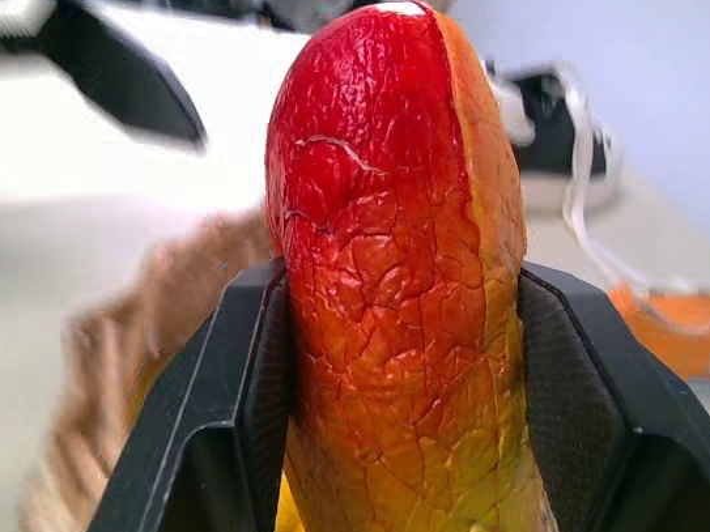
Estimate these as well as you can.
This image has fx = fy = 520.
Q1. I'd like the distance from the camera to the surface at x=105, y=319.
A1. 135 millimeters

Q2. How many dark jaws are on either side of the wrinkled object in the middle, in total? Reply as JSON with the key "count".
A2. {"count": 2}

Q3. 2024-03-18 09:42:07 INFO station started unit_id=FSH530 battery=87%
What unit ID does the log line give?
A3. The unit ID in the log line is FSH530.

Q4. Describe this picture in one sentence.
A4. A wrinkled red, orange and yellow object that looks like a mango is held between two dark gripper jaws, with a crumpled brown item and some blurry things on a pale surface behind it.

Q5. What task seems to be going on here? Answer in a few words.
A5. Gripping a mango-like fruit

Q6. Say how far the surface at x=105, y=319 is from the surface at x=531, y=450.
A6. 108 millimeters

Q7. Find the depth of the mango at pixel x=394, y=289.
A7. 75 millimeters

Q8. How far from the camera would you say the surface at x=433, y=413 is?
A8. 76 millimeters

